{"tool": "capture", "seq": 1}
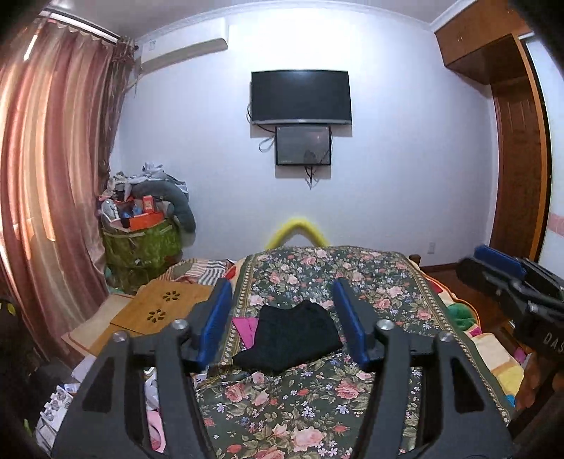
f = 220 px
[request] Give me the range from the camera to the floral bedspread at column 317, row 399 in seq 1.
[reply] The z-distance from the camera to the floral bedspread at column 317, row 399 in seq 1 is 12.0 inches.
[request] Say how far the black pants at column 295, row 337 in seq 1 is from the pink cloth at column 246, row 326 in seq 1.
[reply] As the crow flies, the black pants at column 295, row 337 in seq 1 to the pink cloth at column 246, row 326 in seq 1 is 6.3 inches.
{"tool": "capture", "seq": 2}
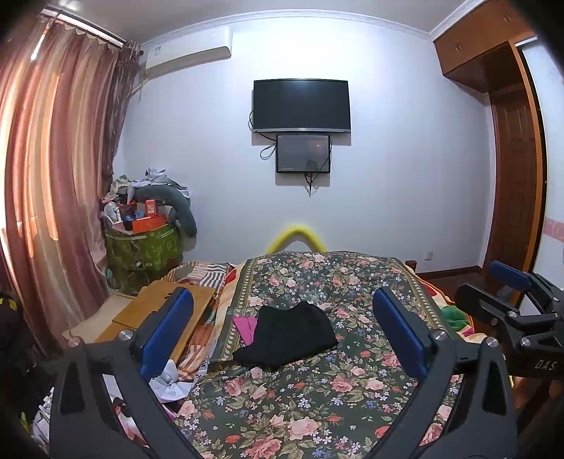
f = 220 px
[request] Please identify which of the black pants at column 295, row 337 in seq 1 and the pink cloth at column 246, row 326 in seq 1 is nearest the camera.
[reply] For the black pants at column 295, row 337 in seq 1 versus the pink cloth at column 246, row 326 in seq 1, closer to the camera is the black pants.
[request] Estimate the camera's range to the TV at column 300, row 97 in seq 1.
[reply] Seen from the camera, the TV at column 300, row 97 in seq 1 lies at a depth of 53.0 inches.
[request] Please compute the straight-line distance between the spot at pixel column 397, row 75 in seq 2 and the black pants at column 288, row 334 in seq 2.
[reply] The direct distance between the spot at pixel column 397, row 75 in seq 2 and the black pants at column 288, row 334 in seq 2 works out to 80.7 inches.
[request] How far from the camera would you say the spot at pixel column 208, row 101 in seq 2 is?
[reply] The depth of the spot at pixel column 208, row 101 in seq 2 is 58.6 inches.
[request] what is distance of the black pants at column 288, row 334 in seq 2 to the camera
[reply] Relative to the camera, the black pants at column 288, row 334 in seq 2 sits at a depth of 21.1 inches.
